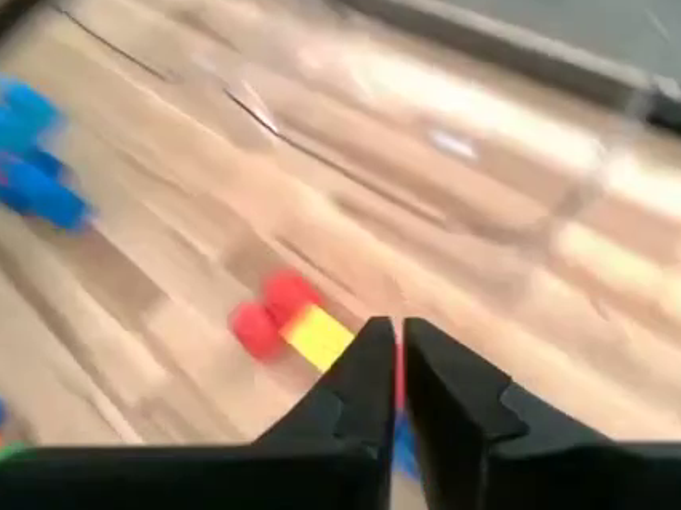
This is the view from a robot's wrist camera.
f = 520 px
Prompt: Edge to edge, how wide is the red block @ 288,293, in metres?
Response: 0.034 metres

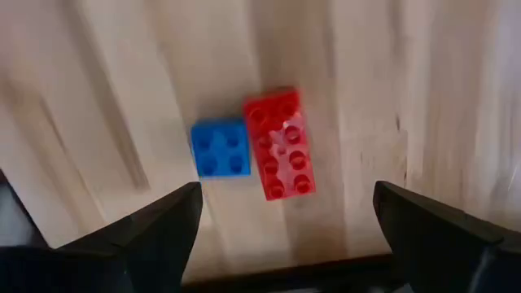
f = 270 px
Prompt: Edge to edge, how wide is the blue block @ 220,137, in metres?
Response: 0.033 metres

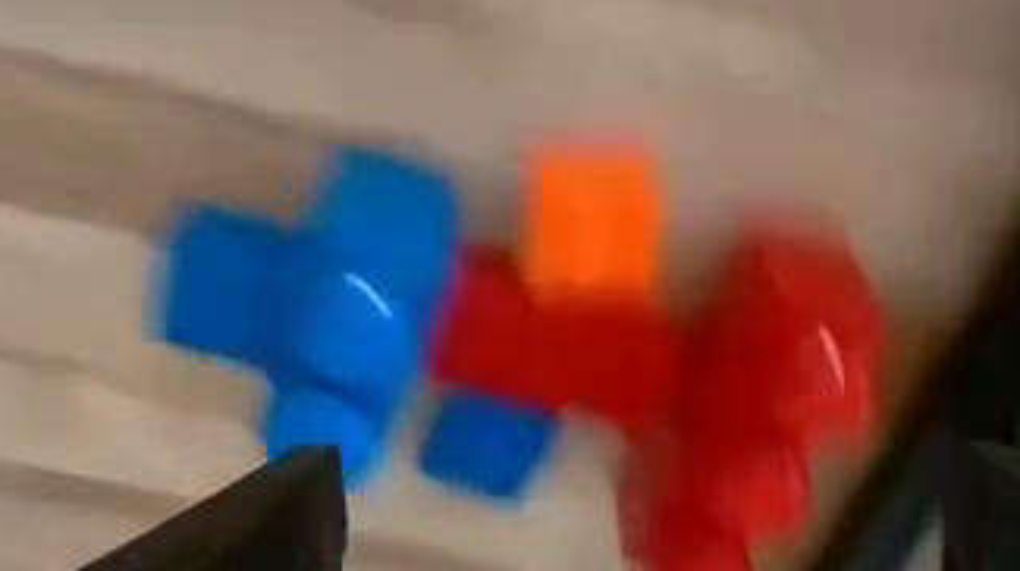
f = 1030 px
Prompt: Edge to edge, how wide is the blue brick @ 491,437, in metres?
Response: 0.031 metres

